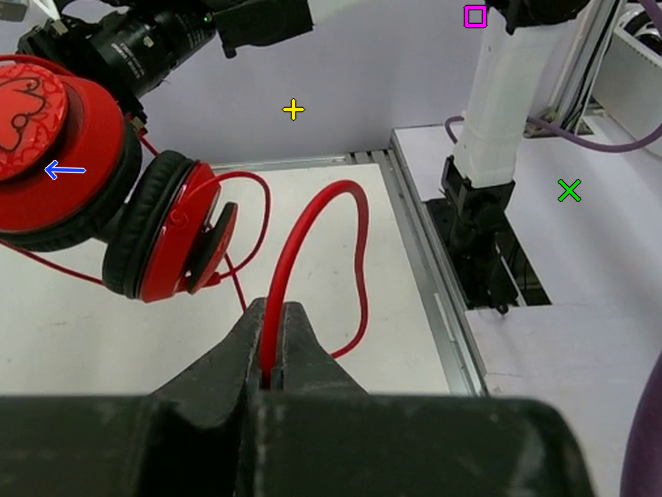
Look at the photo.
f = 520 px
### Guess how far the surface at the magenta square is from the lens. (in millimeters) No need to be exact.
803

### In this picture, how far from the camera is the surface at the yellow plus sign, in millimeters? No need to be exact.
853

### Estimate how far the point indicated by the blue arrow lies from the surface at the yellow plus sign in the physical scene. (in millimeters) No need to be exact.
674

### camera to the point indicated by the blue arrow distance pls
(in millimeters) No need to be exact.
211

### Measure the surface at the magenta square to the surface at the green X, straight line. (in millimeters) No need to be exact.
311

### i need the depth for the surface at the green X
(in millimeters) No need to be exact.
846

